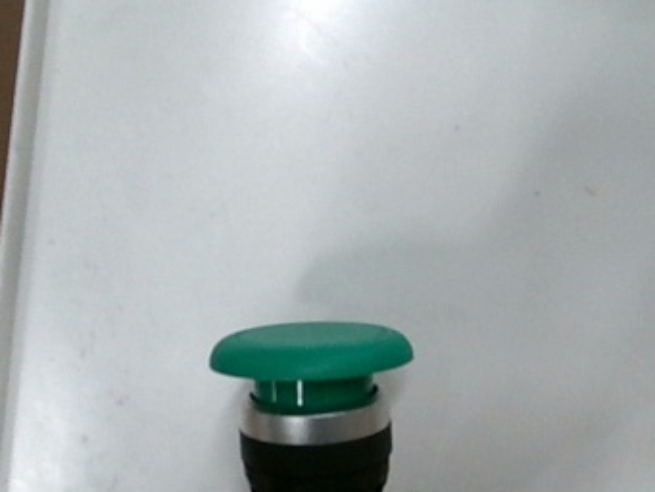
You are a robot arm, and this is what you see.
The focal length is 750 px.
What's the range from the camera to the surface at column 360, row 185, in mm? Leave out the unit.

179

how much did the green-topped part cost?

Can't tell its price from the photo.

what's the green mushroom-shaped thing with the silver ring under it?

a mushroom-head push button

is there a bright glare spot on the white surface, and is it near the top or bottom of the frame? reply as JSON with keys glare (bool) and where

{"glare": true, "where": "top"}

